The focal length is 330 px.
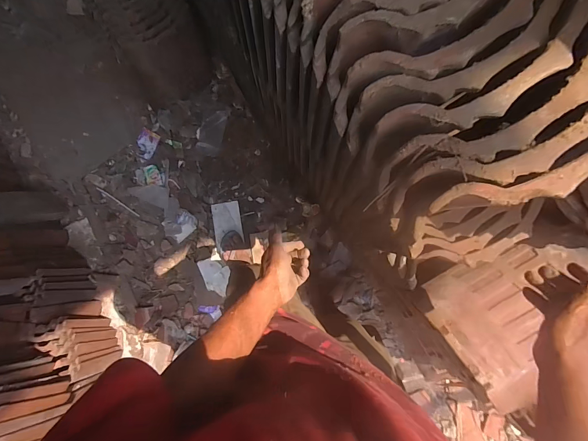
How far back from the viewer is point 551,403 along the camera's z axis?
0.408 meters

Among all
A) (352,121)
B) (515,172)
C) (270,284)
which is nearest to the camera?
(515,172)

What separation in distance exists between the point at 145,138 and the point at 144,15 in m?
0.465

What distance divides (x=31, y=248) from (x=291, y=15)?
132.3 centimetres

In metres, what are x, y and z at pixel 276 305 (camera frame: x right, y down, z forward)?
(-0.030, 0.129, 0.500)

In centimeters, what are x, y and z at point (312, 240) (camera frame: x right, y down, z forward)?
(6.4, 7.9, 130.1)

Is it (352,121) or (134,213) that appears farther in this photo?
(134,213)

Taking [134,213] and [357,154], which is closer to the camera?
[357,154]

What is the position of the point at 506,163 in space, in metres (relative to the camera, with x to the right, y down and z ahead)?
(0.212, -0.057, 0.363)

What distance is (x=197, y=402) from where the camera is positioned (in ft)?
1.307

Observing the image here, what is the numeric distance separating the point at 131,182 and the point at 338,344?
3.945 feet

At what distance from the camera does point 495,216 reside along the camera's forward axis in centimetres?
64.8

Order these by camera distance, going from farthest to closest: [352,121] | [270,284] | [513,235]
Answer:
[513,235] → [270,284] → [352,121]

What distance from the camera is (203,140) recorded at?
53.39 inches

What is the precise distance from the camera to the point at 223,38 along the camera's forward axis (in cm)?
128.4

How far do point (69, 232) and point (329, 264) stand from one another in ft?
3.710

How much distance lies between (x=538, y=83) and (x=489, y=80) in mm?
44

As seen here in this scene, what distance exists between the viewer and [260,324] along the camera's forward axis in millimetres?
474

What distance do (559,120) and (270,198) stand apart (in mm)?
1022

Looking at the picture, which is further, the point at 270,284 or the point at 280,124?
the point at 280,124

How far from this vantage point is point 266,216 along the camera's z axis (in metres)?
1.322

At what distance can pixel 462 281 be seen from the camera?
689mm

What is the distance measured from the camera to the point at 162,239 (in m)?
1.351
